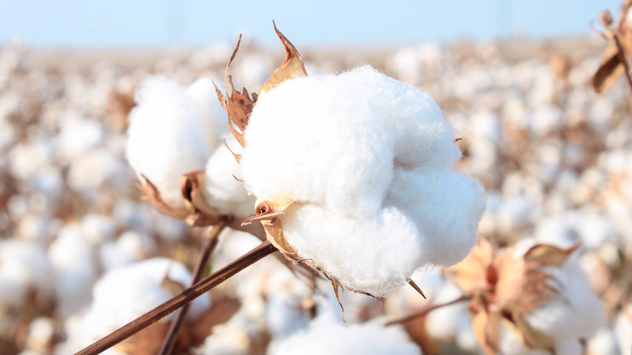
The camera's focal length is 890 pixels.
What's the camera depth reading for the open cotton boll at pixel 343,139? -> 27.0 cm
